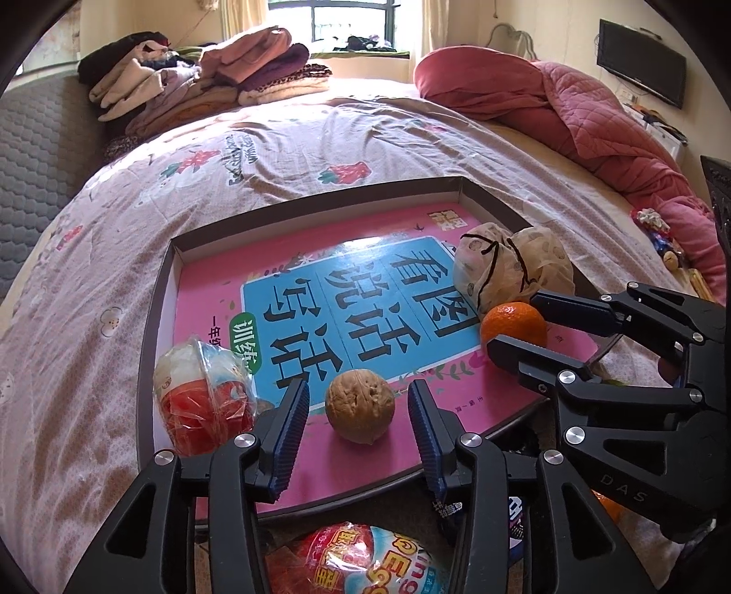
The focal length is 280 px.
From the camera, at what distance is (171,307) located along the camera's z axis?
182 mm

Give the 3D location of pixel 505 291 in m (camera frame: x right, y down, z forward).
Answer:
(0.092, -0.014, 0.164)

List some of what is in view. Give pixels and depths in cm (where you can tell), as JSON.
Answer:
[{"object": "snack packet", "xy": [361, 562]}, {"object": "walnut", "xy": [360, 405], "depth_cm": 11.4}, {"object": "beige mesh pouch", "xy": [512, 270]}, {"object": "shallow box tray", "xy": [156, 302], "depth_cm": 16.2}, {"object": "wrapped red snack cup", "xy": [203, 405], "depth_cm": 9.5}, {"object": "red quilt", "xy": [571, 105]}]

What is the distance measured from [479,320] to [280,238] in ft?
0.59

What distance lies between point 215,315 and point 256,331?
0.130 ft

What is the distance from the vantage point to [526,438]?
111 mm

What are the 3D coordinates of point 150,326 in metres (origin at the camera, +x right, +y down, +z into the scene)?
(-0.139, 0.008, 0.148)

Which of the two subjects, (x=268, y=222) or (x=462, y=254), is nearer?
(x=462, y=254)

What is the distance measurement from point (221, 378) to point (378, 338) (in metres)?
0.10

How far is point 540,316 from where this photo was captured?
0.14 meters

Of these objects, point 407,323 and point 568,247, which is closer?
point 407,323

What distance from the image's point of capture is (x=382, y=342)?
169 mm

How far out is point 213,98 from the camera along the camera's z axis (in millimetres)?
728

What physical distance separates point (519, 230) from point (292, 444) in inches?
9.63

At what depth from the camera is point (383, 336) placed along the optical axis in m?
0.17

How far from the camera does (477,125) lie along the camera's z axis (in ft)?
1.52

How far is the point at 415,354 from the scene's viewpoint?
0.16 metres

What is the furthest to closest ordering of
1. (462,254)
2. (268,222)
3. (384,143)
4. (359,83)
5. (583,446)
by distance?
(359,83), (384,143), (268,222), (462,254), (583,446)
